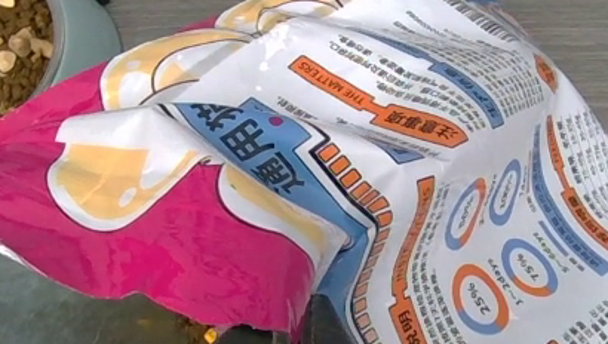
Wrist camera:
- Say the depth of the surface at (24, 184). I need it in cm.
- 14.8 cm
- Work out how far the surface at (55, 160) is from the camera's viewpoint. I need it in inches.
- 6.0 in
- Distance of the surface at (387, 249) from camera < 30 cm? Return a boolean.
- True
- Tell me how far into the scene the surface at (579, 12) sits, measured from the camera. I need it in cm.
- 44.0 cm
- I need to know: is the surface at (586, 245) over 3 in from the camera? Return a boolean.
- True
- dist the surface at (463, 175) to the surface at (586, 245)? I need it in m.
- 0.053 m
